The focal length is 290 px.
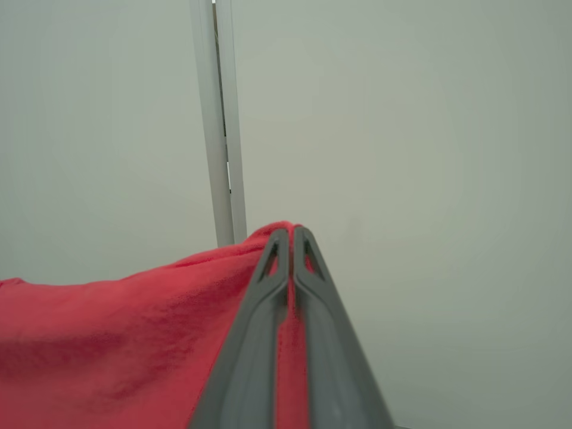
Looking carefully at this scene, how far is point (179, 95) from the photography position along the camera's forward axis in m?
0.589

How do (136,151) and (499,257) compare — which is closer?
(499,257)

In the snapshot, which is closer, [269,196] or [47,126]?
[269,196]

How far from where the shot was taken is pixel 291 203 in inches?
23.27

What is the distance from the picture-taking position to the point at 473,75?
463mm

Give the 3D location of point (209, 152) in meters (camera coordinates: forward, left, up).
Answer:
(0.609, 0.158, 0.128)

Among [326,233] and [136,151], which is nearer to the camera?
[326,233]

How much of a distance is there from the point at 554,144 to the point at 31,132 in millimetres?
1085

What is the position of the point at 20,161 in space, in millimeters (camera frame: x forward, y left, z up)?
(727, 686, 137)

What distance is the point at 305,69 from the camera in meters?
0.514

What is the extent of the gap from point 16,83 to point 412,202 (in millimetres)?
928

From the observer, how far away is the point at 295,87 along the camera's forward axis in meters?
0.527

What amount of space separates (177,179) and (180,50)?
0.847 ft

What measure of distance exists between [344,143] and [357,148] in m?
0.024

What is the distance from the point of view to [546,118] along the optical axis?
458mm

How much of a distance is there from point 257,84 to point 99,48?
35.9 centimetres

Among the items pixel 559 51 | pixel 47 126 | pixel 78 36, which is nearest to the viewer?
pixel 559 51

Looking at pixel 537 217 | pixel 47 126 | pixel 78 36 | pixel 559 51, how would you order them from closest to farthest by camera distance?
pixel 559 51, pixel 537 217, pixel 78 36, pixel 47 126

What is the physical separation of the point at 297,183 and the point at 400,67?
26.3cm

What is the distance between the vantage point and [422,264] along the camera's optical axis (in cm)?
57.1

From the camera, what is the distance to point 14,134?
70.6 cm

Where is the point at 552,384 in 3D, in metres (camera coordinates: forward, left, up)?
(0.590, -0.553, -0.351)

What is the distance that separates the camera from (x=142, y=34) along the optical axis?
56.7 centimetres
